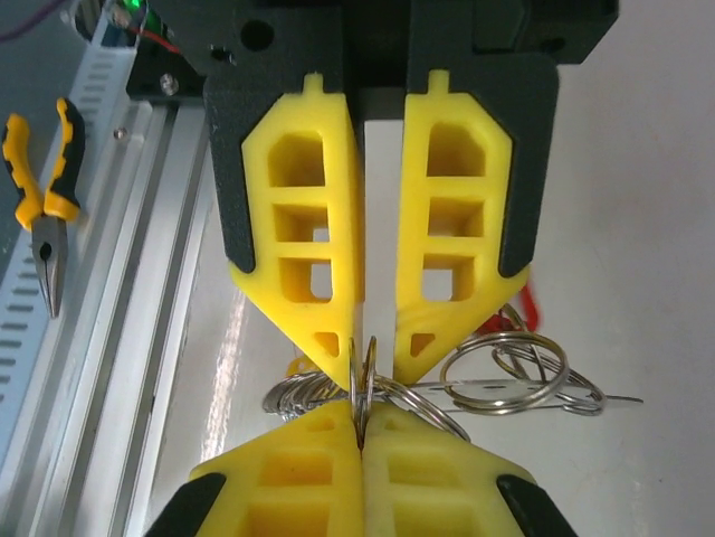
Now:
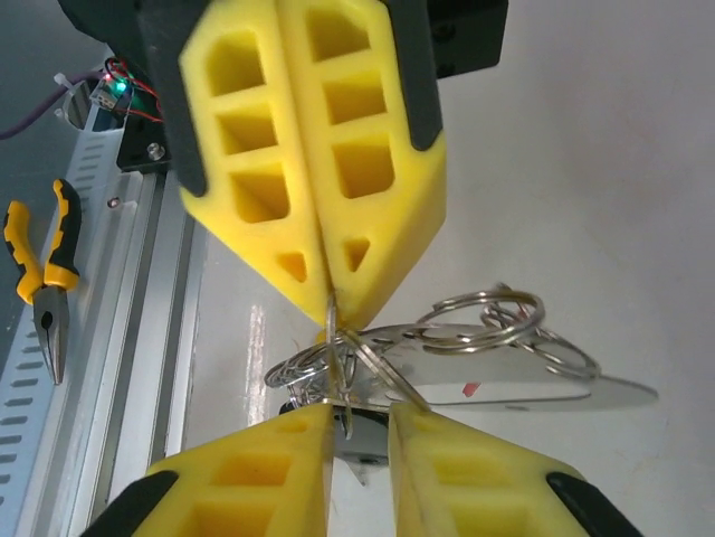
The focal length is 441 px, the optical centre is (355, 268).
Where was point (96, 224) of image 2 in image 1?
[100, 154]
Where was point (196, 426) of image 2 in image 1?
[186, 377]
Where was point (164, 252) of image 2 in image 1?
[169, 196]
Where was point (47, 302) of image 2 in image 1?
[46, 233]
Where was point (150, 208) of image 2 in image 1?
[157, 144]
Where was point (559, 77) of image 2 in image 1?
[598, 77]
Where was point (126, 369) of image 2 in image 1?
[122, 311]
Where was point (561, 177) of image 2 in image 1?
[577, 187]
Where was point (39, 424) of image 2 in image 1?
[33, 352]
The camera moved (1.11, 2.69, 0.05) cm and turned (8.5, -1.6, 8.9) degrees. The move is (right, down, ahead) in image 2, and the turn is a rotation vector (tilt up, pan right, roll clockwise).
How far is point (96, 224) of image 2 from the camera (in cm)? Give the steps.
In image 1: (100, 154)
Lens distortion: small
Without the rotation = (100, 154) rotated by (-8.5, 1.6, -8.9) degrees = (112, 261)
Shift in y = 261 - 224 = 37 px
Pixels from centre = 261 - 268 = -7 px
Depth = (focal length * move down - pixels from centre * move ahead) / shift = (441 * 2.69 - (-7) * 0.05) / 37 = (1186.29 - (-0.35)) / 37 = 1186.64 / 37 = 32.1 cm
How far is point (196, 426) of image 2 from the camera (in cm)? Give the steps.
In image 1: (186, 377)
Lens distortion: small
Without the rotation = (186, 377) rotated by (-8.5, 1.6, -8.9) degrees = (216, 473)
Shift in y = 473 - 426 = 47 px
Pixels from centre = 473 - 268 = 205 px
Depth = (focal length * move down - pixels from centre * move ahead) / shift = (441 * 2.69 - 205 * 0.05) / 47 = (1186.29 - 10.25) / 47 = 1176.04 / 47 = 25.0 cm
